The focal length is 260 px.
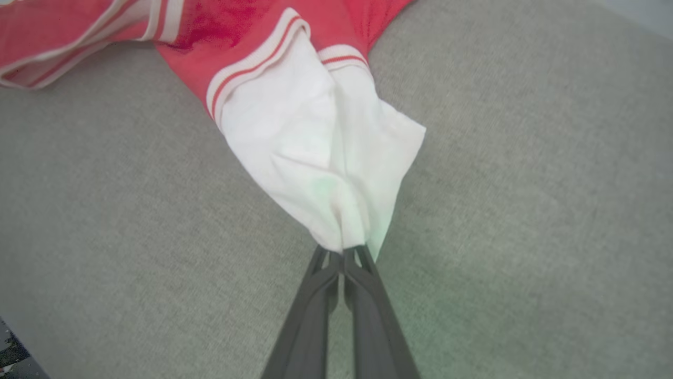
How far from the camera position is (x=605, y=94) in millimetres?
174

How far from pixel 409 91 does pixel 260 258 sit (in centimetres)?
14.2

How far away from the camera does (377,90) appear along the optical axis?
0.572 ft

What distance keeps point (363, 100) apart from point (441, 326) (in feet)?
0.413

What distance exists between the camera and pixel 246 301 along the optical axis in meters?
0.148

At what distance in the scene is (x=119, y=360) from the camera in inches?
5.89

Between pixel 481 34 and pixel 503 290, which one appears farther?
pixel 481 34

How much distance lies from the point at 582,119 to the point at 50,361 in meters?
0.375

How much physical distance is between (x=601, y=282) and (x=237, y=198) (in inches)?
8.38

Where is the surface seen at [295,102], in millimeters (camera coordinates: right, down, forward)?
(-20, -41, 126)

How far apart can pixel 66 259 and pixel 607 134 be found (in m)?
0.366

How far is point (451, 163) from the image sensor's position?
159 millimetres

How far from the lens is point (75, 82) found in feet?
0.636

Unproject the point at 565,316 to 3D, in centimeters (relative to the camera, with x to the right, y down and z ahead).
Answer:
(12.2, 6.8, 13.5)

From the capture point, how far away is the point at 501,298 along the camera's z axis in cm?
13.8

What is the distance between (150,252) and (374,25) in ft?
0.695

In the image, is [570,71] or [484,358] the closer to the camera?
[484,358]

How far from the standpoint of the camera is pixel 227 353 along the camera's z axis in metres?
0.143

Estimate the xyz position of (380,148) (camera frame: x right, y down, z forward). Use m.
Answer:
(0.022, -0.019, 0.127)

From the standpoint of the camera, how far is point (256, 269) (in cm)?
15.1
